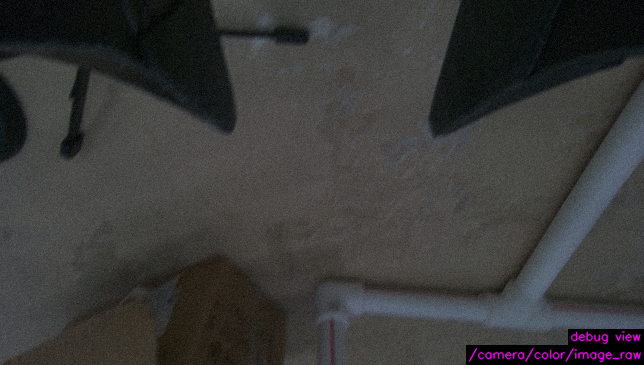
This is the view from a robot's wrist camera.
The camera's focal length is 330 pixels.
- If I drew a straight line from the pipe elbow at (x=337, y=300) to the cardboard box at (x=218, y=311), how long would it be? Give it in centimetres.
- approximately 11.0cm
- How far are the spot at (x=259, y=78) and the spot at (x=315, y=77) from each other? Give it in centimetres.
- approximately 4.0cm
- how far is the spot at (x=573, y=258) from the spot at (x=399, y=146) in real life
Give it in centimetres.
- approximately 22.5cm
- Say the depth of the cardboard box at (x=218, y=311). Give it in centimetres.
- approximately 28.8cm
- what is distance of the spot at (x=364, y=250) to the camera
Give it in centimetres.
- approximately 32.3cm
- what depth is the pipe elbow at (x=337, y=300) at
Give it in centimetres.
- approximately 31.6cm
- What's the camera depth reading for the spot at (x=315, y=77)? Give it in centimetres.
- approximately 23.3cm
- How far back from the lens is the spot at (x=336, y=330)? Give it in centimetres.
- approximately 29.3cm
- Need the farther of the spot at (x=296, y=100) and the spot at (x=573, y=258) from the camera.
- the spot at (x=573, y=258)
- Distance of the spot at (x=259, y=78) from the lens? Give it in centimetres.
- approximately 23.4cm
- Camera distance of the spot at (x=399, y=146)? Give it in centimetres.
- approximately 26.1cm
